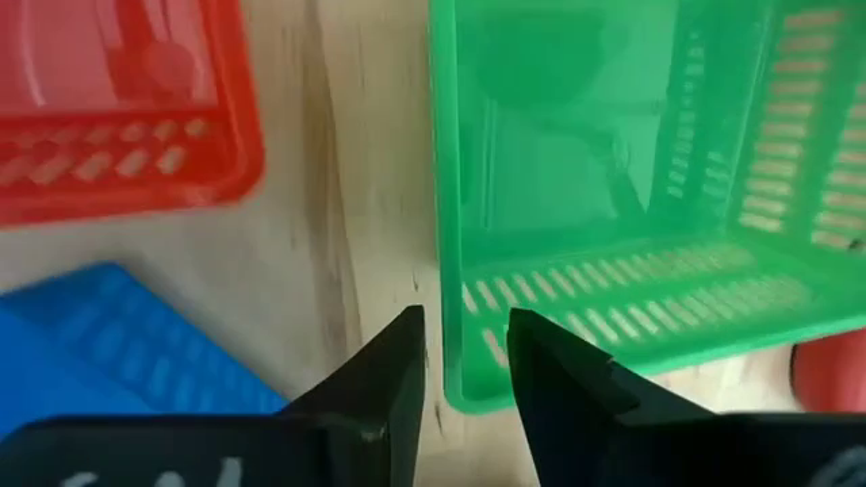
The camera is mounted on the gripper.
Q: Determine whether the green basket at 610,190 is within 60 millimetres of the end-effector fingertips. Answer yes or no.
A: No
